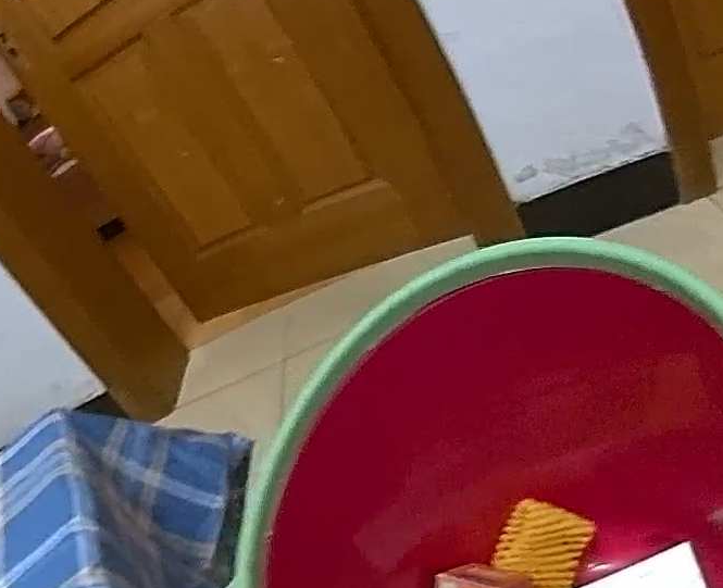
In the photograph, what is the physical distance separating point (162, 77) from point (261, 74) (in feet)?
0.761

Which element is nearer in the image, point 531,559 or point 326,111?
point 531,559

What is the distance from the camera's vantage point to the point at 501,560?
1.362 feet

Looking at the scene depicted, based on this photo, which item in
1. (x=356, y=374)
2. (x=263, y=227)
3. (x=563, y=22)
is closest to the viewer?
(x=356, y=374)

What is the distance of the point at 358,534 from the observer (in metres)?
0.345

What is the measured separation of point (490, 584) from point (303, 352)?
112.6cm

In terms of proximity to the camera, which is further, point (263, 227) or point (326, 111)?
point (263, 227)

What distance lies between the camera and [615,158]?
1284 mm

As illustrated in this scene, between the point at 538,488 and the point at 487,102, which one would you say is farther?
the point at 487,102

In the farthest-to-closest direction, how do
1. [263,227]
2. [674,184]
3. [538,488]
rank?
[263,227] → [674,184] → [538,488]

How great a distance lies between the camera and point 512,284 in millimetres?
328

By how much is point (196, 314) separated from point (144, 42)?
0.761 metres

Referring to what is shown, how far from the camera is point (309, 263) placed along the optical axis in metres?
1.680

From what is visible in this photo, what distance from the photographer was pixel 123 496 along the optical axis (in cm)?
43.5

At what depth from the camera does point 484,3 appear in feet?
3.685

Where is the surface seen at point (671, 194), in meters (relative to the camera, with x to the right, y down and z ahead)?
(0.643, -0.240, 1.304)

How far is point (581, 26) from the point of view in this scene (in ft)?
3.760

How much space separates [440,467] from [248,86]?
49.12 inches

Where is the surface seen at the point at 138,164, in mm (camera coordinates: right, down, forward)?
(-535, -340, 1590)

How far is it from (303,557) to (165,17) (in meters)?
1.360

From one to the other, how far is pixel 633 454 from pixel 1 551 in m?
0.382

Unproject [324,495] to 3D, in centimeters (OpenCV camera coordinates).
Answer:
(-1.8, 10.2, 33.0)

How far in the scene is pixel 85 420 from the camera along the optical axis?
477 mm
